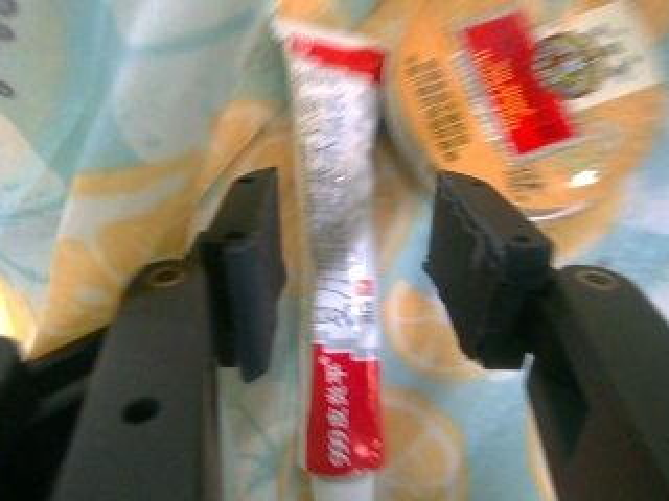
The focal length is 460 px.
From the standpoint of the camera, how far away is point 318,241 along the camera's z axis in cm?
11.0

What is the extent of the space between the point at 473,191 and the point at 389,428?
67 millimetres

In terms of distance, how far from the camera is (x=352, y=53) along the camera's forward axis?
0.12 meters

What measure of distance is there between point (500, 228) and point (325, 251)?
43 millimetres

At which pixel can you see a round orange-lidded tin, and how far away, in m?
[532,103], 0.116 m

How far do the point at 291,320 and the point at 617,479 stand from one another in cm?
8.2

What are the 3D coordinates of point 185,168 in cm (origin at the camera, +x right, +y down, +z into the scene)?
(-2.4, -1.3, 7.3)

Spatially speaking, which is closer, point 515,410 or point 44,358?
point 44,358

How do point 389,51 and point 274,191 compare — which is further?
point 389,51

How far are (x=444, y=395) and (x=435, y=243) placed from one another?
47 millimetres

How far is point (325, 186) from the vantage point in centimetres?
11.2

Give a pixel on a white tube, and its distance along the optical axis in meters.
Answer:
(337, 259), 0.109 meters

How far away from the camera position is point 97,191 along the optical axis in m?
0.07

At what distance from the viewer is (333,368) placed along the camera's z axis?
0.342ft

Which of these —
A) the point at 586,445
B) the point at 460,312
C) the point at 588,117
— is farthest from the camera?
the point at 588,117

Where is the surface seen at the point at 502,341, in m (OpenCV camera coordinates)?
(0.031, 0.017, 0.083)

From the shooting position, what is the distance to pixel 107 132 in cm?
6.6

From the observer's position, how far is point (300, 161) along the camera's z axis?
114 millimetres

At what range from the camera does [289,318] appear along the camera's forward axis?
12.2 cm
